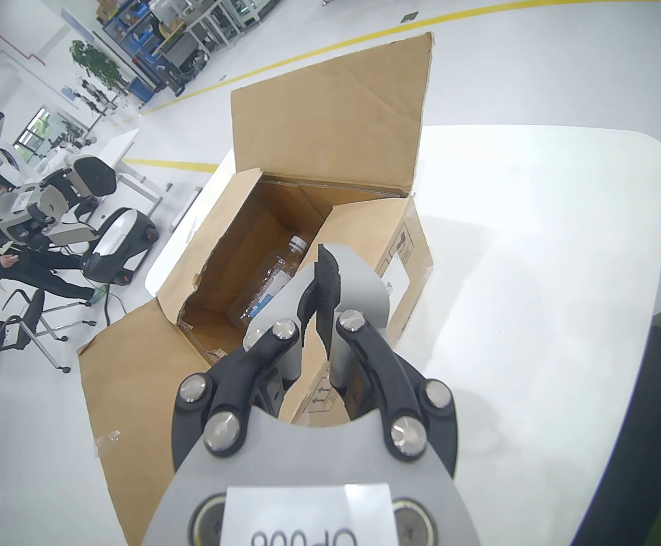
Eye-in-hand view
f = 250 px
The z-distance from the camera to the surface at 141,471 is 7.4 inches.
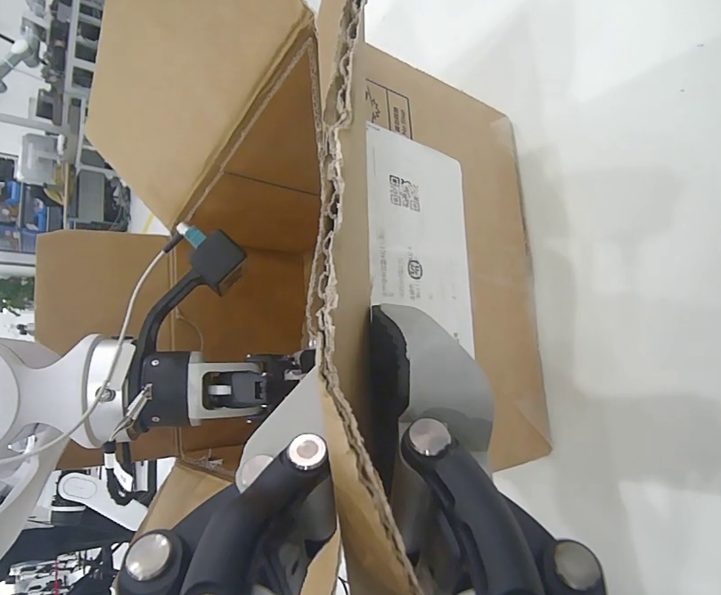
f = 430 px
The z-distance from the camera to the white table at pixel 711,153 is 8.2 inches.
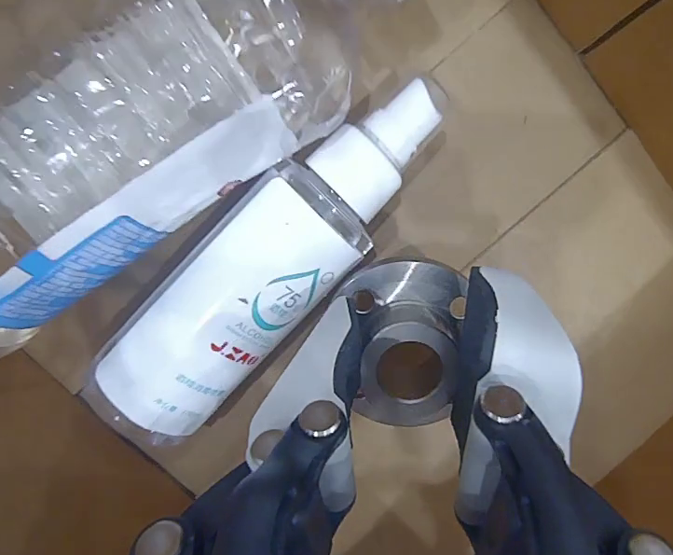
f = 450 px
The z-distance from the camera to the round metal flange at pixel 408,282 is 5.0 inches.
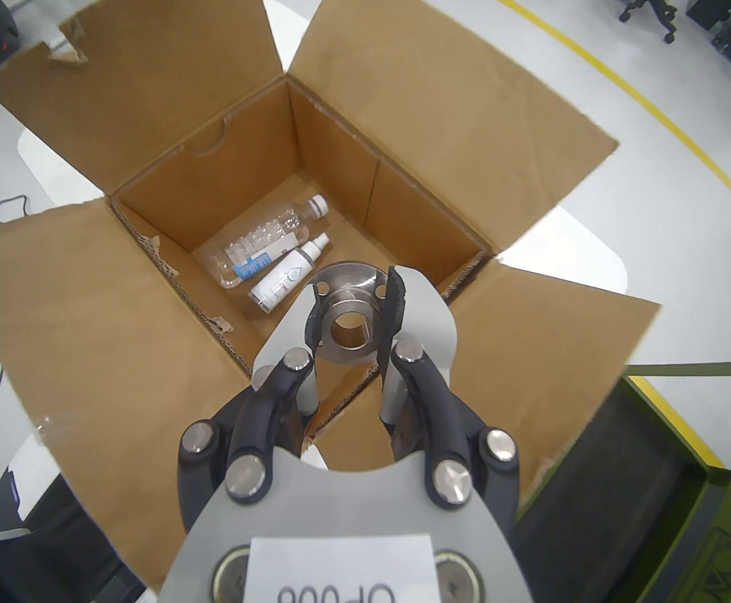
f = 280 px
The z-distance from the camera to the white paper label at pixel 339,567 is 1.7 inches.
